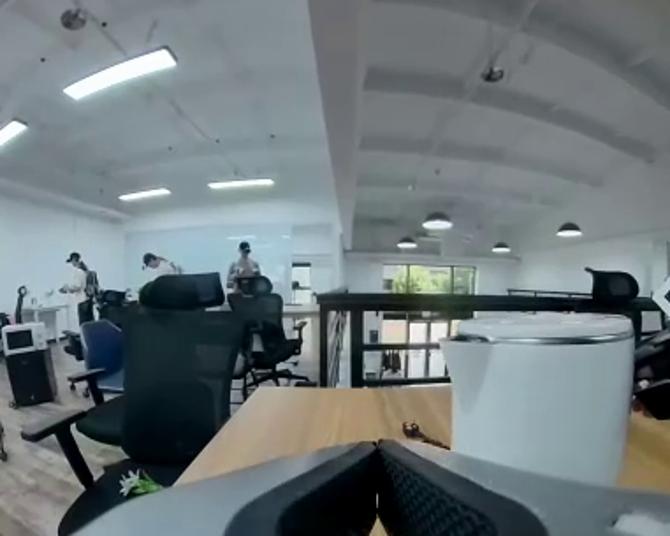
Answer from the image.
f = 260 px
depth of the surface at (405, 90)
Use feet. Number only.
Answer:
10.4
Between the surface at (169, 336) and the surface at (284, 429), which is nearer the lens?
Answer:
surface at (284, 429)
In this picture, how far from the camera is the surface at (340, 215) (feet)? Number only.
Answer:
13.9
The surface at (336, 225) is how far from the surface at (305, 199) (feet)? Number only.
Answer:
2.9
distance the surface at (405, 90) and the surface at (537, 181)
Use feet. Number only.
Answer:
12.2
Range to the surface at (336, 225) (feet)? Number only.
Answer:
19.0
Any idea how far the surface at (169, 336) is from the surface at (284, 429) (feet)? Number only.
Answer:
2.5
